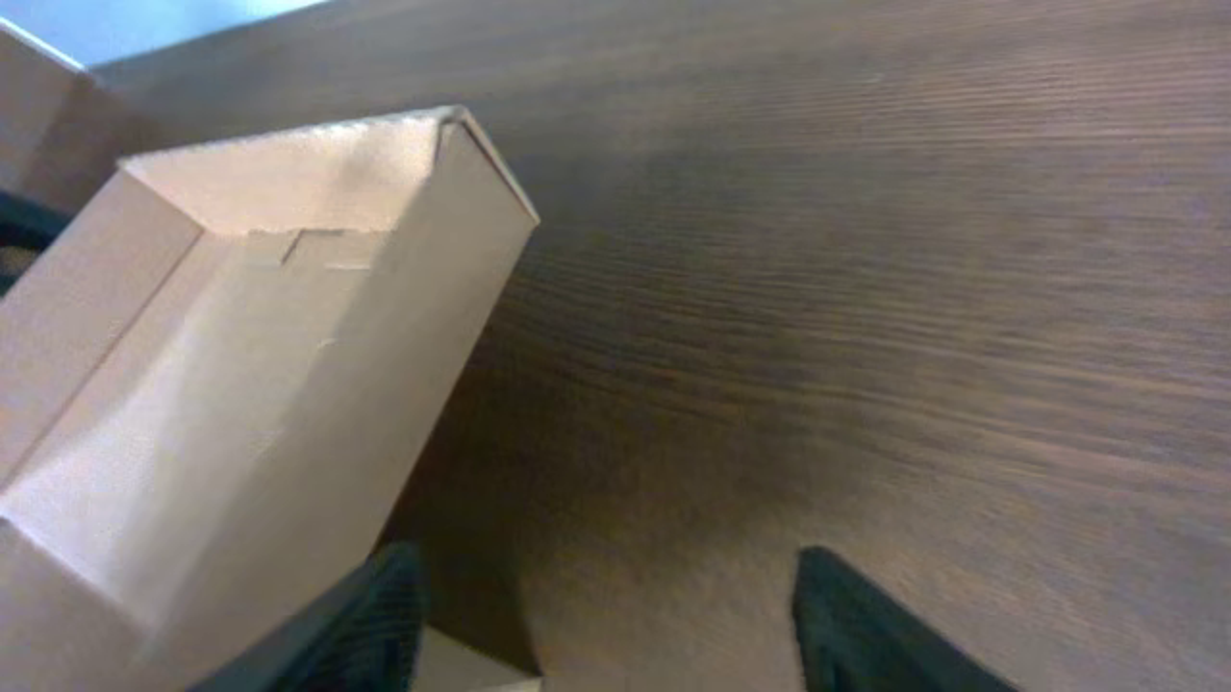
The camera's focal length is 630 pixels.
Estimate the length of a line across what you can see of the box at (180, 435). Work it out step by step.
Actual size ≈ 15.9 cm
Opposite edges: (70, 655), (338, 123)
Size in the image = √((338 - 70)² + (655 - 123)²) = 596 px
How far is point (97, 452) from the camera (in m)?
0.213
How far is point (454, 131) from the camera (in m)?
0.149
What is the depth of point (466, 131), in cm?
15.2
